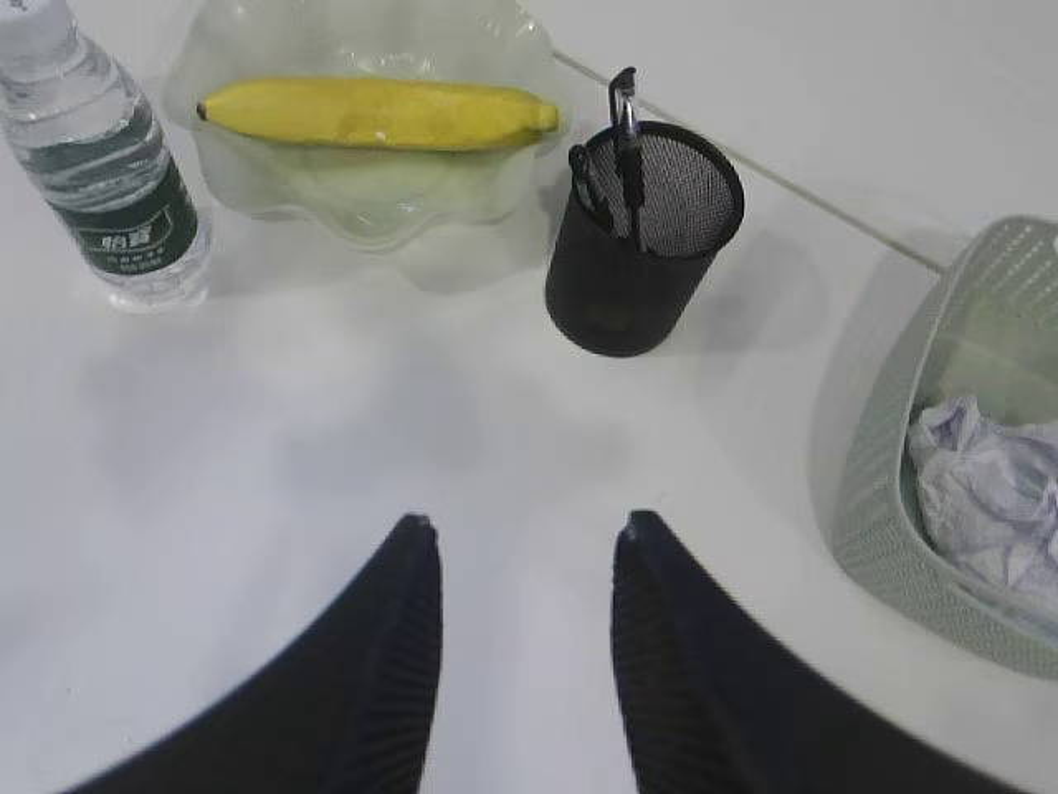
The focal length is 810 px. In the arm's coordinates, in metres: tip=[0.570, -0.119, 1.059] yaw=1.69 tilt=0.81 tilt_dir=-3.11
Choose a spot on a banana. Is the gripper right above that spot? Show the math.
Banana: at (333, 111)
Spot straight below the gripper: (457, 642)
Error right in the image ≈ -0.077 m
Error up in the image ≈ 0.283 m
Image right, in the arm's axes = (cos(yaw), sin(yaw)) = (cos(1.69), sin(1.69)) = (-0.119, 0.993)
Image up, in the arm's axes = (-sin(yaw), cos(yaw)) = (-0.993, -0.119)
Move = error right × image right + error up × image up = -0.077 × (-0.119, 0.993) + 0.283 × (-0.993, -0.119) = (-0.272, -0.110) m
Goal = tip + move = (0.570, -0.119) + (-0.272, -0.110) = (0.298, -0.229) m
Distance to move = √((-0.272)² + (-0.110)²) = 0.293 m
Lined up (within 0.02 m)? 0.293 ≥ 0.02, so no
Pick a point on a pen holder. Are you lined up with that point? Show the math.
Pen holder: at (619, 293)
Spot straight below the gripper: (457, 642)
Error right in the image ≈ 0.073 m
Error up in the image ≈ 0.156 m
Image right, in the arm's axes = (cos(yaw), sin(yaw)) = (cos(1.69), sin(1.69)) = (-0.119, 0.993)
Image up, in the arm's axes = (-sin(yaw), cos(yaw)) = (-0.993, -0.119)
Move = error right × image right + error up × image up = 0.073 × (-0.119, 0.993) + 0.156 × (-0.993, -0.119) = (-0.164, 0.054) m
Goal = tip + move = (0.570, -0.119) + (-0.164, 0.054) = (0.406, -0.065) m
Distance to move = √((-0.164)² + 0.054²) = 0.173 m
Lined up (within 0.02 m)? 0.173 ≥ 0.02, so no
